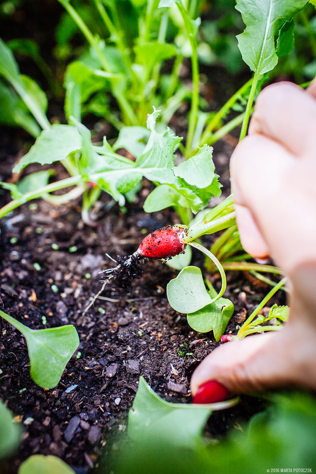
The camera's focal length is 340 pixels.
Question: Depth of the point at (x=69, y=274) from the viewer?
Answer: Approximately 18.7 centimeters.

Question: What's farther from the viewpoint: the green leaf at (x=165, y=419) or the radish with soil on it at (x=156, y=249)?
Answer: The radish with soil on it.

Question: Checking: how far is the curved green stem at (x=249, y=107) from my camera right now?
Answer: Approximately 15.5 centimeters.

Question: Find the distance between the leaf with serrated edge at (x=51, y=146) and the curved green stem at (x=249, y=107).
Answer: Approximately 9.3 centimeters.

Question: How far is the young seedling at (x=261, y=318) from where the picture was taken?
Answer: Approximately 14.1 centimeters.

Question: Please report the distance between the lens and the point at (x=99, y=403).
Answer: Approximately 14.0 centimeters.

Question: The young seedling at (x=261, y=318) to the radish with soil on it at (x=156, y=249), how far?
Answer: Approximately 5.6 centimeters.

Question: depth from camera for the leaf with serrated edge at (x=51, y=146)
Answer: Approximately 16.1 centimeters.

